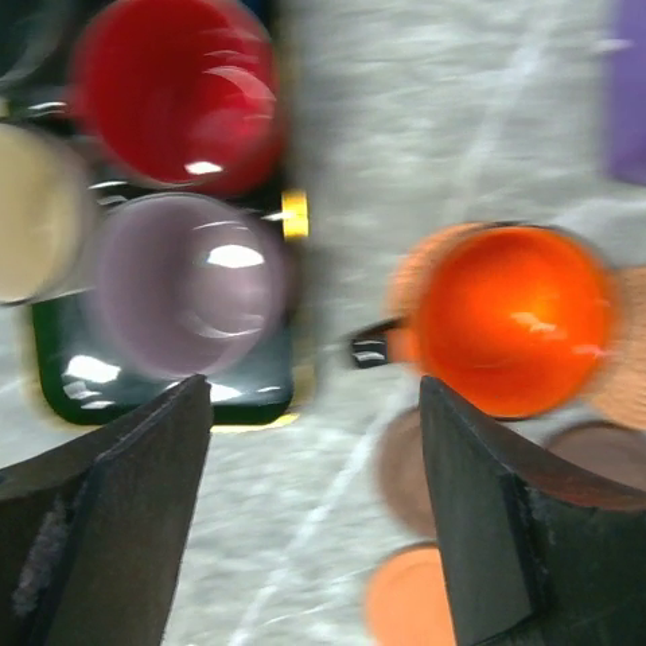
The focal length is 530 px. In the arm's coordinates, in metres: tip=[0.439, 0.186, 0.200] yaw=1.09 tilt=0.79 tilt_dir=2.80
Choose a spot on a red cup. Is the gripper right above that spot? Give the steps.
Red cup: pixel (175, 74)
Spot straight below the gripper: (355, 337)
Offset right in the picture: about -0.101 m
Offset up in the picture: about 0.136 m
Picture right, in the arm's axes = (cos(yaw), sin(yaw)) = (cos(1.09), sin(1.09)) = (0.462, 0.887)
Picture up, in the arm's axes = (-sin(yaw), cos(yaw)) = (-0.887, 0.462)
Move = offset right * picture right + offset up * picture up = -0.101 * (0.462, 0.887) + 0.136 * (-0.887, 0.462) = (-0.167, -0.027) m
New position = tip + move = (0.439, 0.186) + (-0.167, -0.027) = (0.272, 0.159) m
Length of the move = sqrt((-0.167)^2 + (-0.027)^2) = 0.169 m
Lined up (within 0.02 m)? 0.169 >= 0.02, so no
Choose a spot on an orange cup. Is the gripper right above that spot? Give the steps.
Orange cup: pixel (513, 319)
Spot straight below the gripper: (355, 337)
Offset right in the picture: about 0.084 m
Offset up in the picture: about 0.003 m
Picture right, in the arm's axes = (cos(yaw), sin(yaw)) = (cos(1.09), sin(1.09)) = (0.462, 0.887)
Picture up, in the arm's axes = (-sin(yaw), cos(yaw)) = (-0.887, 0.462)
Move = offset right * picture right + offset up * picture up = 0.084 * (0.462, 0.887) + 0.003 * (-0.887, 0.462) = (0.036, 0.076) m
New position = tip + move = (0.439, 0.186) + (0.036, 0.076) = (0.475, 0.262) m
Length of the move = sqrt(0.036^2 + 0.076^2) = 0.084 m
Lined up (within 0.02 m)? 0.084 >= 0.02, so no
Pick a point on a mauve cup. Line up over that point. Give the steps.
Mauve cup: pixel (190, 290)
Spot straight below the gripper: (355, 337)
Offset right in the picture: about -0.111 m
Offset up in the picture: about 0.019 m
Picture right, in the arm's axes = (cos(yaw), sin(yaw)) = (cos(1.09), sin(1.09)) = (0.462, 0.887)
Picture up, in the arm's axes = (-sin(yaw), cos(yaw)) = (-0.887, 0.462)
Move = offset right * picture right + offset up * picture up = -0.111 * (0.462, 0.887) + 0.019 * (-0.887, 0.462) = (-0.068, -0.090) m
New position = tip + move = (0.439, 0.186) + (-0.068, -0.090) = (0.371, 0.096) m
Length of the move = sqrt((-0.068)^2 + (-0.090)^2) = 0.113 m
Lined up already (within 0.02 m)? 0.113 >= 0.02, so no
